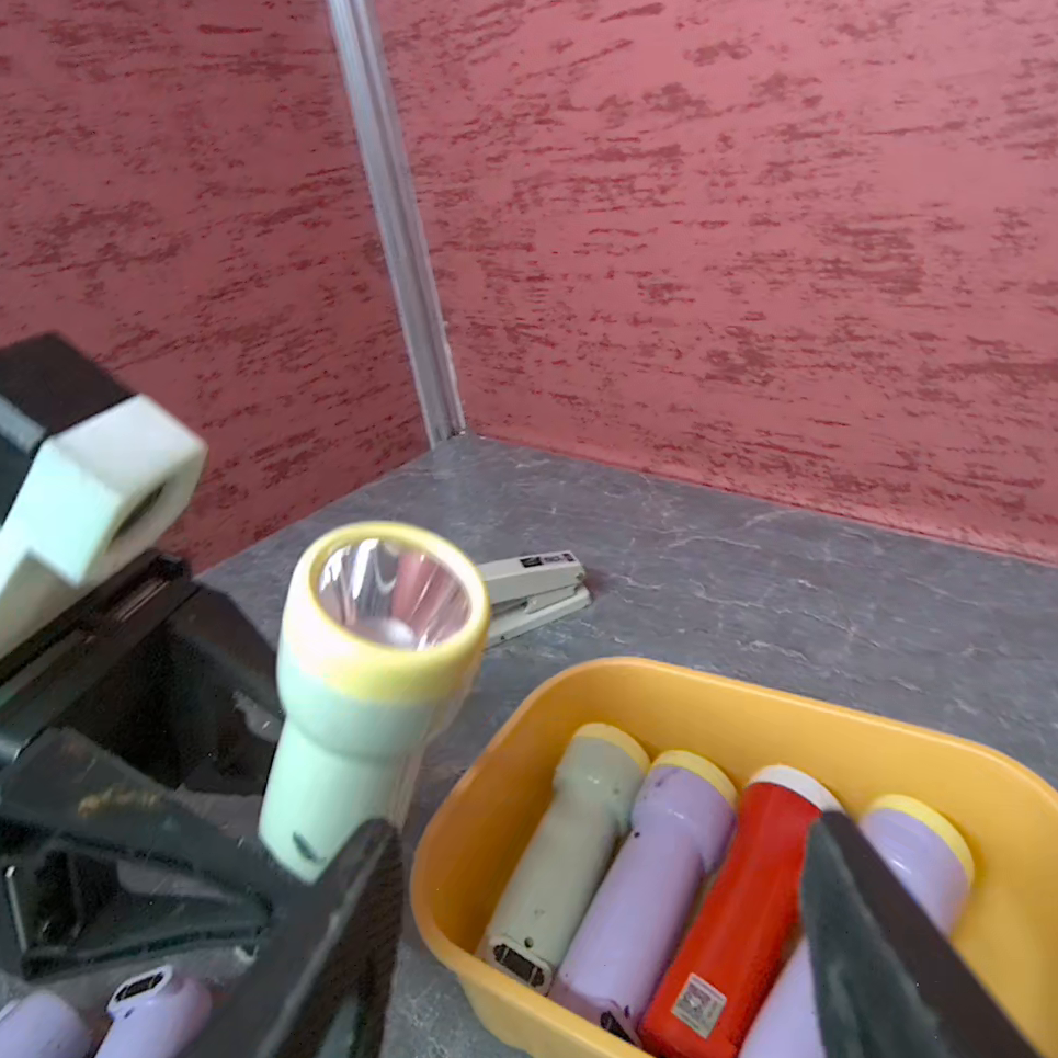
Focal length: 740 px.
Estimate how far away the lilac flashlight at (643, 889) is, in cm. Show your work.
Real size ≈ 3.6 cm
Edge pixels: (607, 873), (690, 910)
Size in the image = √((690 - 607)² + (910 - 873)²) = 91 px
Depth = focal length · real size / size in the image = 740 · 3.6 / 91 = 29.3 cm
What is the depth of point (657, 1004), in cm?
27.0
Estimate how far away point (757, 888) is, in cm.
29.8
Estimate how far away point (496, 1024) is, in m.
0.288
